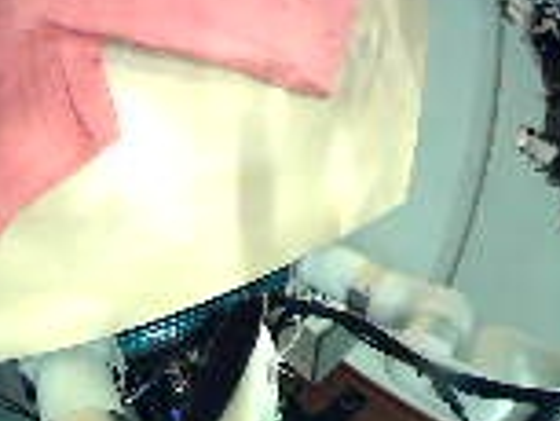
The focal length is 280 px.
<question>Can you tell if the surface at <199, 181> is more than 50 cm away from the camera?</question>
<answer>No</answer>
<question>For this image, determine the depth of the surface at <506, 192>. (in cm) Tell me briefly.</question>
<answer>The distance between the lens and the surface at <506, 192> is 89.1 cm.</answer>
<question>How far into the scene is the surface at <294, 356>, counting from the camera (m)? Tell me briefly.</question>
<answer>The surface at <294, 356> appears at a camera distance of 1.338 m.</answer>
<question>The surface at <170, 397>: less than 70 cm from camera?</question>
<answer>Yes</answer>
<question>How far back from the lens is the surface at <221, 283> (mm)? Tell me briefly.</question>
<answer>The depth of the surface at <221, 283> is 368 mm.</answer>
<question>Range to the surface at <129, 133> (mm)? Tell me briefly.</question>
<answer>Relative to the camera, the surface at <129, 133> sits at a depth of 216 mm.</answer>
